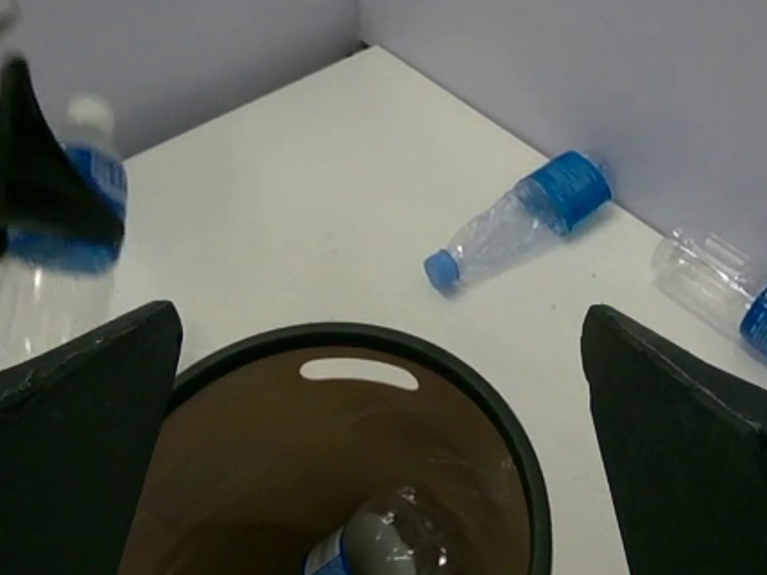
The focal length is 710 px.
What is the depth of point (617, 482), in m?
0.12
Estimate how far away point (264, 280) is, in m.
0.70
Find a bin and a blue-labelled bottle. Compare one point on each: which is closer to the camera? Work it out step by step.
Bin: at (271, 454), depth ≈ 37.9 cm
Blue-labelled bottle: at (561, 194), depth ≈ 69.1 cm
Compare the depths: 37.9 < 69.1
Closer: bin
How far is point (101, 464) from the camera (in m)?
0.11
